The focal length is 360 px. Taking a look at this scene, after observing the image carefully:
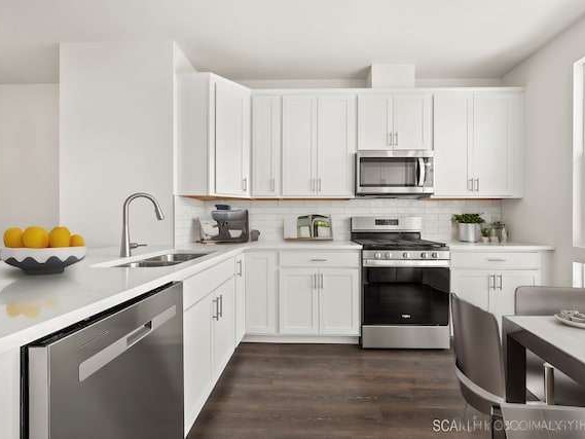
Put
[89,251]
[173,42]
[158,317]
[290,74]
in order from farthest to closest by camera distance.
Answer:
1. [290,74]
2. [173,42]
3. [89,251]
4. [158,317]

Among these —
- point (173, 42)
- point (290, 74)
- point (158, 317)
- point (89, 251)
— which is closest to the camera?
point (158, 317)

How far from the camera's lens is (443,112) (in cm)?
360

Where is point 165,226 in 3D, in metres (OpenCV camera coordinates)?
(-1.10, 0.06, 3.17)

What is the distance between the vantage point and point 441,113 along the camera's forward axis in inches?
142

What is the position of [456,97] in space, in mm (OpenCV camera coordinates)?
(1637, -1217, 3593)

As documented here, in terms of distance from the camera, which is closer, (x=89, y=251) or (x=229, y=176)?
(x=89, y=251)

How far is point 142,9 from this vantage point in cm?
268

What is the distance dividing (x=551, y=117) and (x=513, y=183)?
2.26 ft

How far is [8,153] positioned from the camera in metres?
4.11

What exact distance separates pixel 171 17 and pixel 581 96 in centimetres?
326

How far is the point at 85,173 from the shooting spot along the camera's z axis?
320cm

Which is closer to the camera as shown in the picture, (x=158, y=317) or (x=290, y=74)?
(x=158, y=317)

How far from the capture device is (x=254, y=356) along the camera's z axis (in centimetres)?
307

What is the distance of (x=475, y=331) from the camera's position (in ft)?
4.55

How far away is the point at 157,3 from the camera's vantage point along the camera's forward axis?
2.60 m

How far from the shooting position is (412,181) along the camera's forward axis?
3.56m

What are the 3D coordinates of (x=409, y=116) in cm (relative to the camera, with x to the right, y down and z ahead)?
(117, -102, 361)

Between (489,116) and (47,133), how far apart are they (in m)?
4.72

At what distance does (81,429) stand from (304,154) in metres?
3.06

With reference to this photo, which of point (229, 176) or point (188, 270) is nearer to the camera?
point (188, 270)

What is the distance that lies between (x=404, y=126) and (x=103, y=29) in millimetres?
2789

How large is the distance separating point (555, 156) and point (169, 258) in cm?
329
